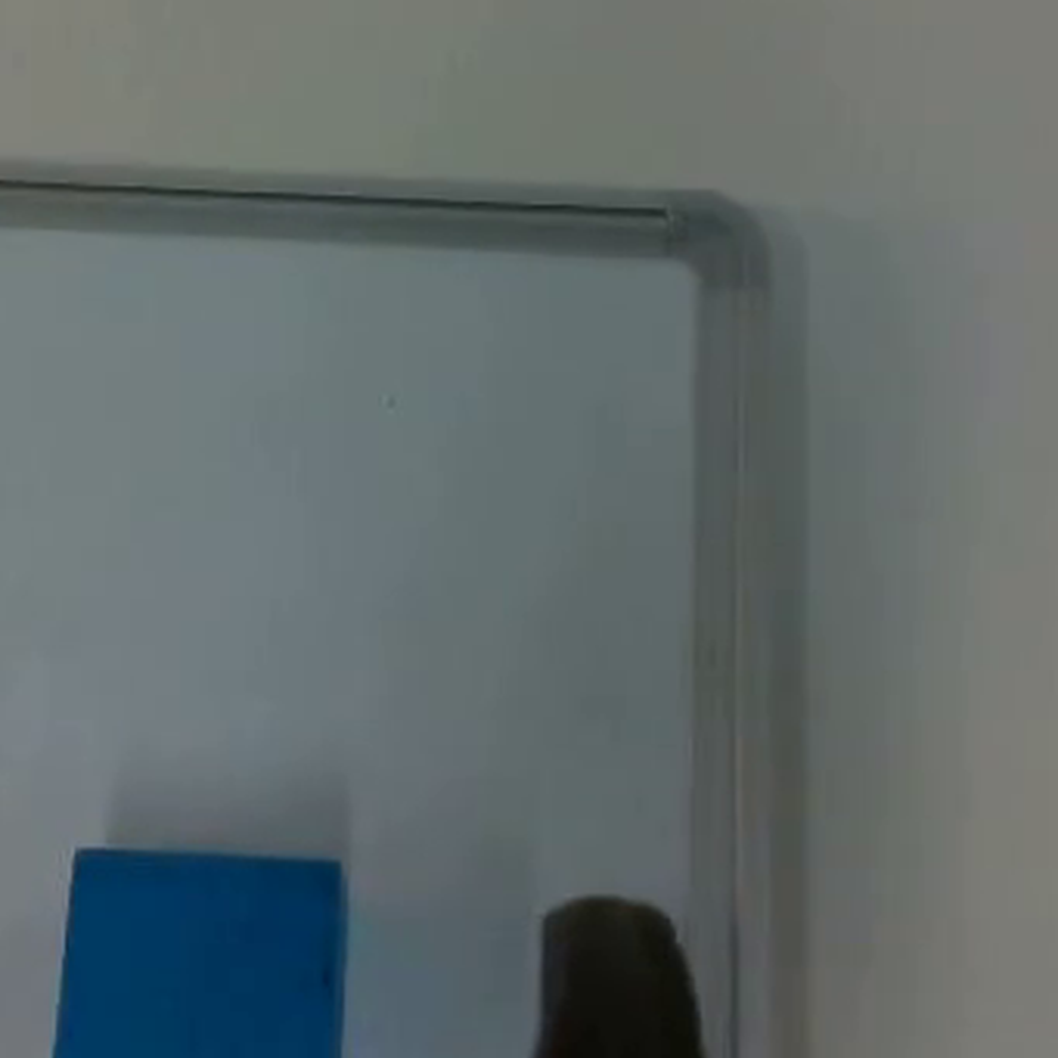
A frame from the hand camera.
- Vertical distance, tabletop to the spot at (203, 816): 0 cm
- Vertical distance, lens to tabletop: 40 cm
